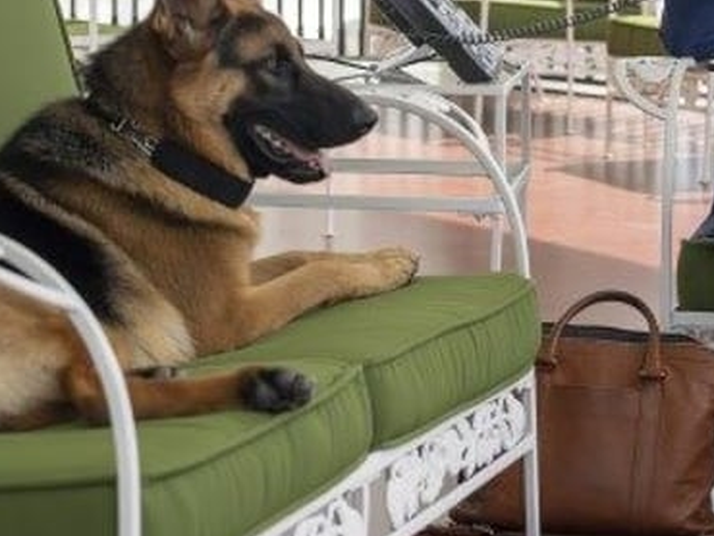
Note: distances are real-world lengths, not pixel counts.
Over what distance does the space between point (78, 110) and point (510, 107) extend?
6.95 meters

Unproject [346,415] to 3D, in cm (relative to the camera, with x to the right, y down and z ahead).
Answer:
(-1, 16, 321)

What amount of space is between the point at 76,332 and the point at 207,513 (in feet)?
1.25

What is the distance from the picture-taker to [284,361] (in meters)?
3.33

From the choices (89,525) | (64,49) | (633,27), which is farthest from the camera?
(633,27)

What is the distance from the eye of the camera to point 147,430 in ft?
9.64

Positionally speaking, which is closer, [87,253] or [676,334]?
[87,253]

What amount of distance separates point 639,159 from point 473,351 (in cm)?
538

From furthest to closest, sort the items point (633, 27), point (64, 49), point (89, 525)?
1. point (633, 27)
2. point (64, 49)
3. point (89, 525)

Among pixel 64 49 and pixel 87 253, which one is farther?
pixel 64 49

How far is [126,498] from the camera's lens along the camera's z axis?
8.82 feet

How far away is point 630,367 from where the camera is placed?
4236mm

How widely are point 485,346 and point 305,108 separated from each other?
0.40m

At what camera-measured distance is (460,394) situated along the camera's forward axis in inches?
144

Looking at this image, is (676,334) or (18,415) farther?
(676,334)

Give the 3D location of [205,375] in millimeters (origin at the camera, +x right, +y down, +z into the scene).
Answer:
(-158, 112, 3166)

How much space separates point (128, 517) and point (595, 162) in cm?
635

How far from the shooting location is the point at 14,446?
2865 mm

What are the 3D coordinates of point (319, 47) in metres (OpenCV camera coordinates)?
(-0.09, -0.54, 7.32)

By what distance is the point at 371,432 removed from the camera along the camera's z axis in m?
3.37

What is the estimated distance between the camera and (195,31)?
3.52 m

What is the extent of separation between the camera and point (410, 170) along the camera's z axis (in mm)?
4419

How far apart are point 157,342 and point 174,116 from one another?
291mm
